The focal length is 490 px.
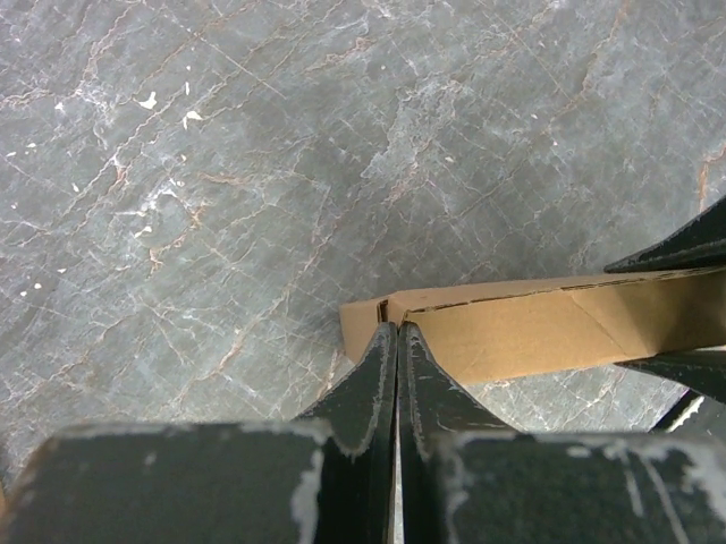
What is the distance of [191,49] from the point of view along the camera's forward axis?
0.991 ft

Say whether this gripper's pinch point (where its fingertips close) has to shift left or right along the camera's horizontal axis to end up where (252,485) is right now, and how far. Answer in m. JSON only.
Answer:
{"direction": "left", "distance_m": 0.018}

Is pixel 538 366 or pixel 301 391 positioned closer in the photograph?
pixel 538 366

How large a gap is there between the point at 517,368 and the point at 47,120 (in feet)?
0.92

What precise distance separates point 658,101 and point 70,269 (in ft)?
1.33

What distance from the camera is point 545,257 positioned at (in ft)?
1.04

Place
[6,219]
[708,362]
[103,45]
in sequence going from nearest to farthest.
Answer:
[708,362]
[6,219]
[103,45]

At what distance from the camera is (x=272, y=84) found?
306 mm

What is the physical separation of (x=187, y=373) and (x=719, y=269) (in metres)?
0.26

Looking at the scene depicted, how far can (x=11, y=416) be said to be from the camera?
259 millimetres

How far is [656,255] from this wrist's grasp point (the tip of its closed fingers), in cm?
10.4

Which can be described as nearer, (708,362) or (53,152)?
(708,362)

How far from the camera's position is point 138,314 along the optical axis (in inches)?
10.82

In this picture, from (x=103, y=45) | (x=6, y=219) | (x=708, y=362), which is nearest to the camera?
(x=708, y=362)

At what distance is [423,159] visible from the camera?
31.4cm

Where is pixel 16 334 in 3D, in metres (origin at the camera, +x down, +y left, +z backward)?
(0.032, 0.177, -0.265)

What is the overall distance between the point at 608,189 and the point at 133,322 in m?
0.31

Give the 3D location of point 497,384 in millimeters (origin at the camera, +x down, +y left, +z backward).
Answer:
(70, -84, -298)

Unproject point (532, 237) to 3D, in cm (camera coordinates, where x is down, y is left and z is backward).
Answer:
(-2.3, -11.3, -31.7)

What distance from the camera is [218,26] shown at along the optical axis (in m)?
0.31

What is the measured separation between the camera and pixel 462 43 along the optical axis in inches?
13.06

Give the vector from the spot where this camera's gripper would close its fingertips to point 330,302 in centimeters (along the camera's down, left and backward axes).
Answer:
(-0.1, 2.9, -14.2)

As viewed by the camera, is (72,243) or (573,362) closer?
(573,362)

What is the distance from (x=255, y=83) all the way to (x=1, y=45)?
0.14 m

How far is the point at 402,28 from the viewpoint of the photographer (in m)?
0.33

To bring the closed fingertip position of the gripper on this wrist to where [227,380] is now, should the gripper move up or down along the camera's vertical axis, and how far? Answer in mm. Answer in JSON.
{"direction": "down", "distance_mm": 41}

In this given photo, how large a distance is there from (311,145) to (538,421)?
8.74 inches
